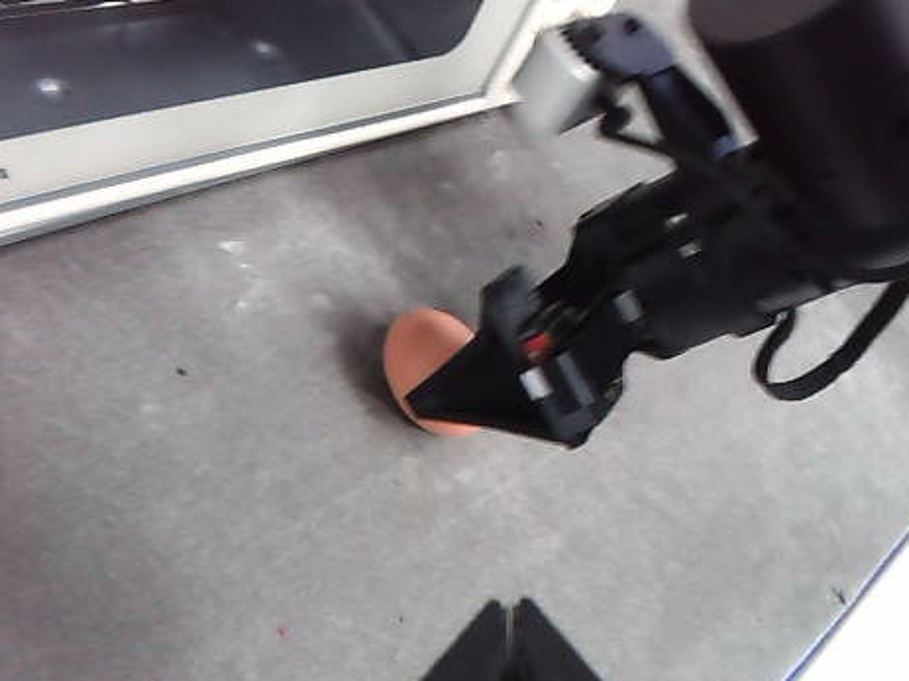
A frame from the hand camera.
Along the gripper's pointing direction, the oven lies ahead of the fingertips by 19.7 cm.
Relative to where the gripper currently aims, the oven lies 14.1 cm left and 7.0 cm up.
